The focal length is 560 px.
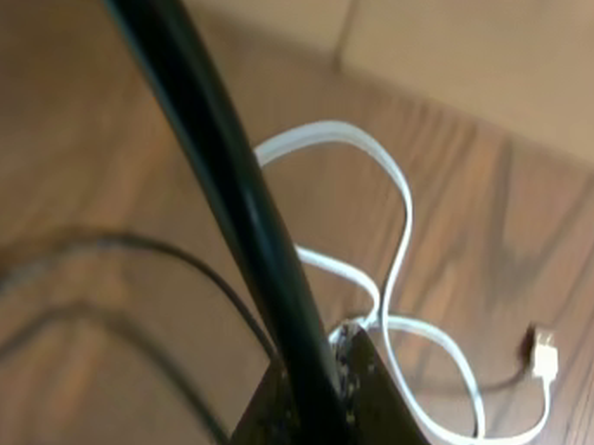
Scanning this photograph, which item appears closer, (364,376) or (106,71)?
(364,376)

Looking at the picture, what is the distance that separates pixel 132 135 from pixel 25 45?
0.093 metres

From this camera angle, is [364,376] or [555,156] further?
[555,156]

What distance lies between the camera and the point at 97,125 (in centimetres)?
35.2

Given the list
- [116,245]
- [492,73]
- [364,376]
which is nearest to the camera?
[364,376]

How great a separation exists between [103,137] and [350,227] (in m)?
0.164

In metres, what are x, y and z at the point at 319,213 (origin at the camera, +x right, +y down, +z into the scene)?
(0.014, -0.006, 0.350)

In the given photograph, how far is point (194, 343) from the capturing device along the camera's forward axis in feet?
1.101

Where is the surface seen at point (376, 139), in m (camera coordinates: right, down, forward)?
(0.051, -0.054, 0.359)

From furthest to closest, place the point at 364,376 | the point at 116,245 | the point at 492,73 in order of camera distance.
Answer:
the point at 116,245 → the point at 492,73 → the point at 364,376

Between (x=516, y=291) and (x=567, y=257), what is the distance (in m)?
0.041

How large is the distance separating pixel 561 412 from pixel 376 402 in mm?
321

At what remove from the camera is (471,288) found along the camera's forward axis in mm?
348

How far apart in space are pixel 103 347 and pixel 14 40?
0.203 m

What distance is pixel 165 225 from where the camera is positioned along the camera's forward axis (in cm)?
34.5

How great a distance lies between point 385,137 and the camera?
0.359 m

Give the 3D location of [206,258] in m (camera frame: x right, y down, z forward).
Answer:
(-0.054, 0.021, 0.343)

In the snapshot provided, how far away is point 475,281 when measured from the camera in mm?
348

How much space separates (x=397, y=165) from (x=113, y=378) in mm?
212

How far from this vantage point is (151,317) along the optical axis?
33.7 cm

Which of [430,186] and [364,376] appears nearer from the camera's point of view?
[364,376]

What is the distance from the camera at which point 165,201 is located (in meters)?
0.347

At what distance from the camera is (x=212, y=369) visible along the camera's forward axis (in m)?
0.334
